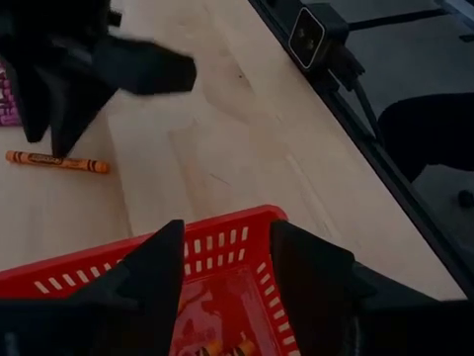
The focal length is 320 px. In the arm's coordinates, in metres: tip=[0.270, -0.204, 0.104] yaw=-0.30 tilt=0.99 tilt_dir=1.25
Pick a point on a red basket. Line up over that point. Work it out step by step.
Red basket: at (231, 308)
Going straight down, the gripper lands at: (215, 318)
Gap right in the image ≈ 0.010 m
Gap up in the image ≈ 0.006 m
Image right, in the arm's axes = (cos(yaw), sin(yaw)) = (cos(-0.30), sin(-0.30)) = (0.955, -0.296)
Image up, in the arm's axes = (-sin(yaw), cos(yaw)) = (0.296, 0.955)
Move = gap right · image right + gap up · image up = 0.010 · (0.955, -0.296) + 0.006 · (0.296, 0.955) = (0.011, 0.003) m
Goal = tip + move = (0.270, -0.204) + (0.011, 0.003) = (0.281, -0.201) m
Length of the move = √(0.011² + 0.003²) = 0.011 m
Already lined up (within 0.02 m)? 0.011 < 0.02, so yes
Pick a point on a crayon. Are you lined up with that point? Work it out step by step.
Crayon: at (18, 157)
Going straight down, the gripper lands at: (215, 318)
Gap right in the image ≈ -0.158 m
Gap up in the image ≈ 0.118 m
Image right, in the arm's axes = (cos(yaw), sin(yaw)) = (cos(-0.30), sin(-0.30)) = (0.955, -0.296)
Image up, in the arm's axes = (-sin(yaw), cos(yaw)) = (0.296, 0.955)
Move = gap right · image right + gap up · image up = -0.158 · (0.955, -0.296) + 0.118 · (0.296, 0.955) = (-0.116, 0.159) m
Goal = tip + move = (0.270, -0.204) + (-0.116, 0.159) = (0.154, -0.045) m
Length of the move = √((-0.116)² + 0.159²) = 0.197 m
Lined up (within 0.02 m)? 0.197 ≥ 0.02, so no
